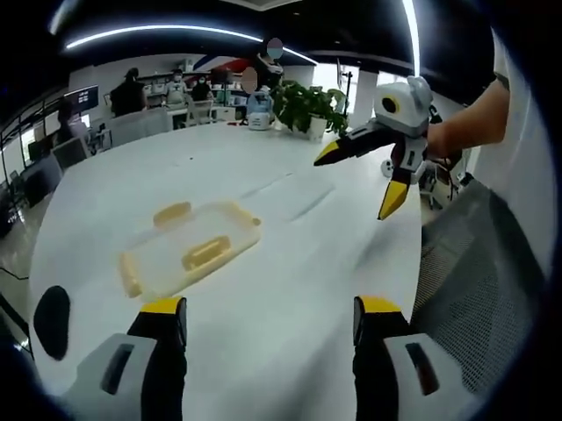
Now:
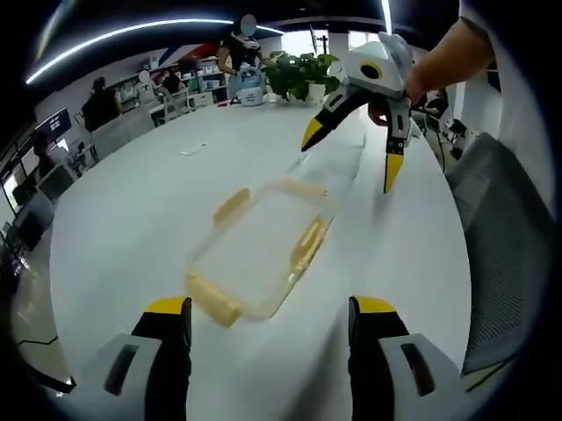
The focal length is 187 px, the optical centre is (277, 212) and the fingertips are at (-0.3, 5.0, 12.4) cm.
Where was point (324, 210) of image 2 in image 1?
[246, 235]
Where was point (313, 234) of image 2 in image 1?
[213, 250]
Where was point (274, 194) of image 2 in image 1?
[215, 213]
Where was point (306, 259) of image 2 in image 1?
[202, 268]
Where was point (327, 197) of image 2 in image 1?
[259, 225]
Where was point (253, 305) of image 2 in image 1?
[153, 290]
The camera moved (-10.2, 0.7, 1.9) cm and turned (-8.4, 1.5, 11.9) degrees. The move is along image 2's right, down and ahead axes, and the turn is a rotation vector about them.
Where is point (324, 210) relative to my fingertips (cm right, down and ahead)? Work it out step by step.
Same point in image 1: (246, 235)
Lens distortion: small
With the camera's turn undone = (246, 235) rotated by (8.4, -1.5, -11.9) degrees = (244, 214)
Parallax in x = 244 − 324 = -80 px
Pixels from centre = 244 − 277 = -33 px
Depth = (focal length × move right − pixels from centre × move ahead) / parallax = (187 × (-10.2) − (-33) × 1.9) / (-80) = (-1907.4 − (-62.7)) / (-80) = -1844.7 / (-80) = 23.1 cm
Right of the camera = (x − centre x) × depth / focal length = (324 − 277) × 23.1 / 187 = 5.8 cm
Down from the camera = (y − centre y) × depth / focal length = (210 − 212) × 23.1 / 187 = -0.2 cm
Offset = (right, down, depth) − fingertips = (5.8, -0.2, 23.1) − (-0.3, 5.0, 12.4) = (6.1, -5.2, 10.7) cm
Is that point where the fingertips would close? no
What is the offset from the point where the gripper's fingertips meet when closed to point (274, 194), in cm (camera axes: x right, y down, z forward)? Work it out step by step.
Same point in image 1: (215, 213)
Lens distortion: small
With the camera's turn undone = (215, 213) rotated by (8.4, -1.5, -11.9) degrees = (208, 199)
Parallax in x = 208 − 274 = -66 px
Pixels from centre = 208 − 277 = -69 px
Depth = (focal length × move right − pixels from centre × move ahead) / parallax = (187 × (-10.2) − (-69) × 1.9) / (-66) = (-1907.4 − (-131.1)) / (-66) = -1776.3 / (-66) = 26.9 cm
Right of the camera = (x − centre x) × depth / focal length = (274 − 277) × 26.9 / 187 = -0.4 cm
Down from the camera = (y − centre y) × depth / focal length = (194 − 212) × 26.9 / 187 = -2.6 cm
Offset = (right, down, depth) − fingertips = (-0.4, -2.6, 26.9) − (-0.3, 5.0, 12.4) = (-0.1, -7.6, 14.5) cm
Is that point where the fingertips would close? no
